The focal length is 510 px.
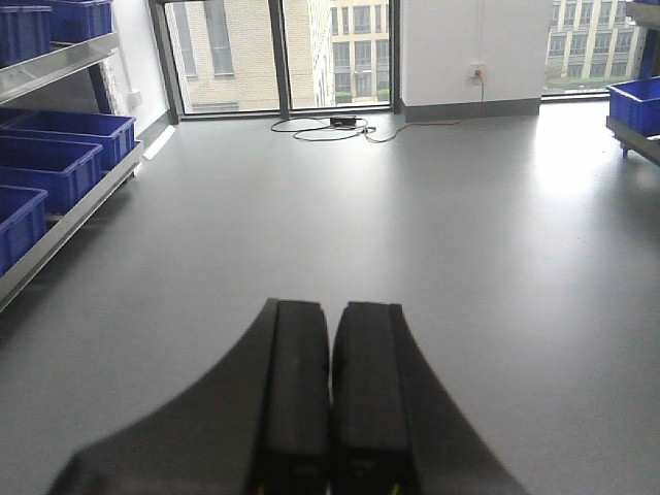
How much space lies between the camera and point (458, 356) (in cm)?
140.0

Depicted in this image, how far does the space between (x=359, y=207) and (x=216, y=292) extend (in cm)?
79.8

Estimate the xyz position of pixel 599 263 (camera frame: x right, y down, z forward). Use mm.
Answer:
(948, 133, 1758)

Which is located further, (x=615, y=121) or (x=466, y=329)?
(x=615, y=121)

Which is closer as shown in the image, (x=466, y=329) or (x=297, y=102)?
(x=466, y=329)

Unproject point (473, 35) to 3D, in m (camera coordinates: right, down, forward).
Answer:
(0.937, -1.159, 3.160)

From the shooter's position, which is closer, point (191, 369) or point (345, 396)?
point (345, 396)

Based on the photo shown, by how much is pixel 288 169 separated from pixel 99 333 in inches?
55.61

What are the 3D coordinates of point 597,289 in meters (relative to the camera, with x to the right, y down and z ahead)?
(0.872, 0.205, 1.630)

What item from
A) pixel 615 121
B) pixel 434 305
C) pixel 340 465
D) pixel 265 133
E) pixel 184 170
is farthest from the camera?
pixel 265 133

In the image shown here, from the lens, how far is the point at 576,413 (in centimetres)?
121.3

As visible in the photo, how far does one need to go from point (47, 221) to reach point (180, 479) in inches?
79.07

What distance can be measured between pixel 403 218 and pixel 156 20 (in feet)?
7.609

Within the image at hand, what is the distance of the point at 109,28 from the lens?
8.036ft

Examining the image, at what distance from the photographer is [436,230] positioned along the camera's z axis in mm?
2041

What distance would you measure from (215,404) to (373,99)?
11.936 ft

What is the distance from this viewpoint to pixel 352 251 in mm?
1935

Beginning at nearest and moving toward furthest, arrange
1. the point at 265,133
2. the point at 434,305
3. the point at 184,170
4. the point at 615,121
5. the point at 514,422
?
the point at 514,422 < the point at 434,305 < the point at 615,121 < the point at 184,170 < the point at 265,133

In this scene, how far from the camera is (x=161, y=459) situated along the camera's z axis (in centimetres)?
7.5

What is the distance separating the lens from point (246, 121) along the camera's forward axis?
12.039ft

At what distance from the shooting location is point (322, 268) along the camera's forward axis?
184.2cm

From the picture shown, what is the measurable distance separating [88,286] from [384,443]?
6.453 feet

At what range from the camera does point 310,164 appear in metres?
2.791
